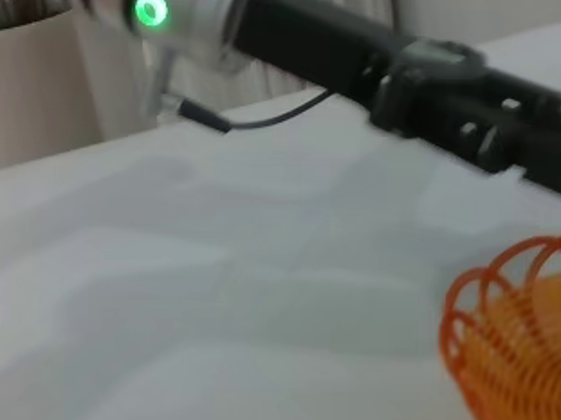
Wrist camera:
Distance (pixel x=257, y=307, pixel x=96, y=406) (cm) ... 9.6
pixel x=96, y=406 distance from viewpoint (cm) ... 46.0
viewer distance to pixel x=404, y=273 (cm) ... 52.2
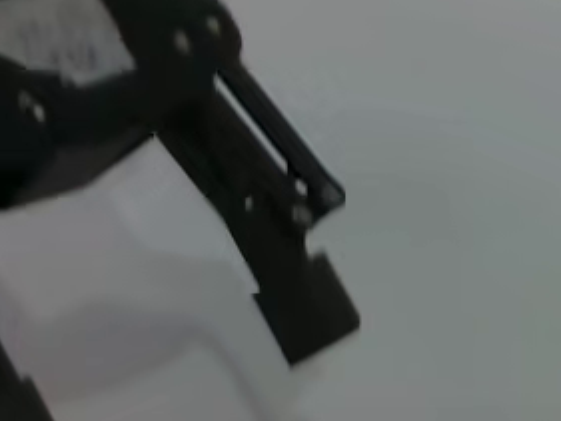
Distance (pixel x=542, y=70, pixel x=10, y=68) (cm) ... 31.1
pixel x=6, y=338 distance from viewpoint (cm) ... 31.5
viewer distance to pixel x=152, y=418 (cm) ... 30.8
